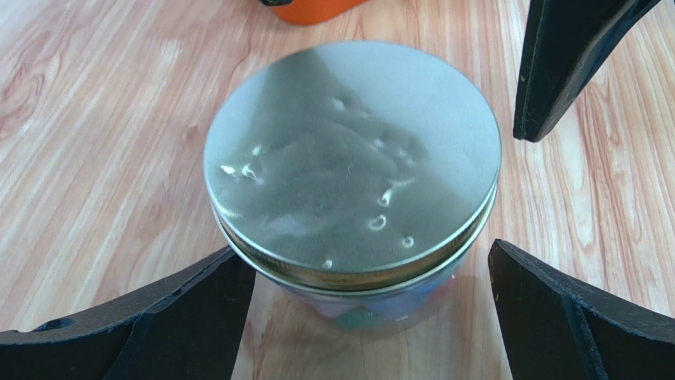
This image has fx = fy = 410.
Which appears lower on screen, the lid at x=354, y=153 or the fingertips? The fingertips.
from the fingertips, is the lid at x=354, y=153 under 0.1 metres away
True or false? True.
